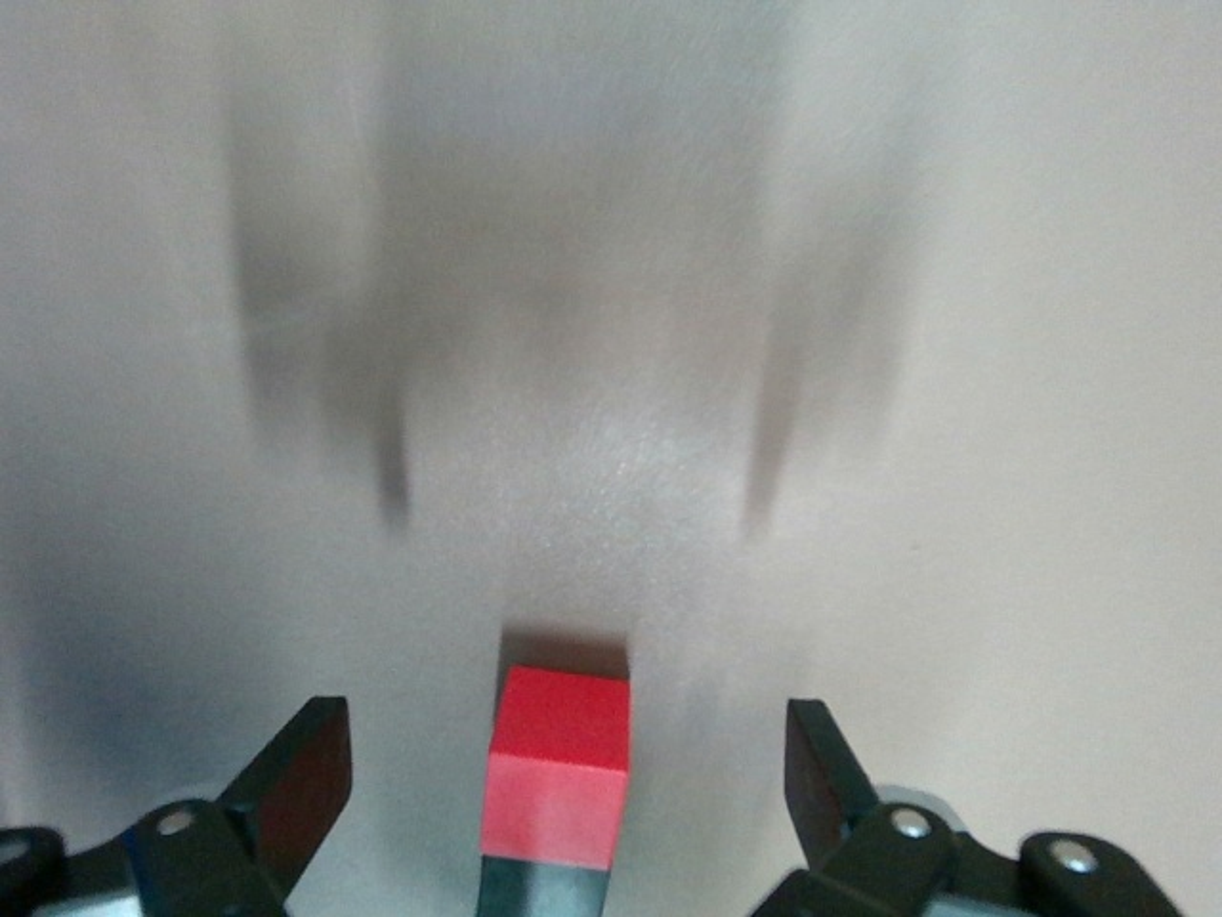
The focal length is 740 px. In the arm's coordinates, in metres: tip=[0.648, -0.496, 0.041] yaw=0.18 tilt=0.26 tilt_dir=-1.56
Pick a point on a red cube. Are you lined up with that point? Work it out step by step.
Red cube: at (560, 765)
Going straight down, the gripper lands at: (572, 730)
Offset right in the image ≈ -0.002 m
Offset up in the image ≈ -0.005 m
Image right, in the arm's axes = (cos(yaw), sin(yaw)) = (cos(0.18), sin(0.18)) = (0.984, 0.179)
Image up, in the arm's axes = (-sin(yaw), cos(yaw)) = (-0.179, 0.984)
Move = offset right × image right + offset up × image up = -0.002 × (0.984, 0.179) + (-0.005) × (-0.179, 0.984) = (-0.001, -0.005) m
Goal = tip + move = (0.648, -0.496) + (-0.001, -0.005) = (0.647, -0.501) m
Length of the move = √((-0.001)² + (-0.005)²) = 0.005 m
Lined up (within 0.02 m)? 0.005 < 0.02, so yes
